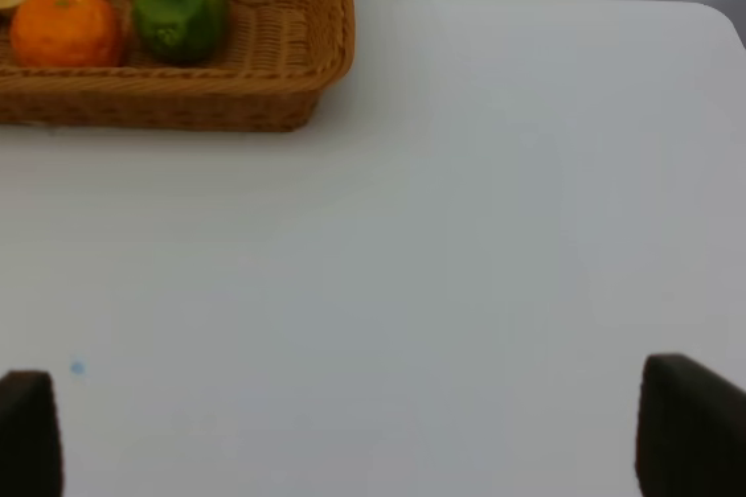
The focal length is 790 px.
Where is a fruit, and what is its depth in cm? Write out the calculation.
Pixel: (65, 27)
Edge pixels: (11, 26), (119, 26)
Span in pixels = 119 - 11 = 108 px
Physical span ≈ 6.9 cm
Depth = focal length * physical span / span in pixels = 790 * 6.9 / 108 = 50.5 cm
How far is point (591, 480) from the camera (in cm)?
39.0
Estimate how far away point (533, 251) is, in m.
0.49
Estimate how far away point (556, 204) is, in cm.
51.6
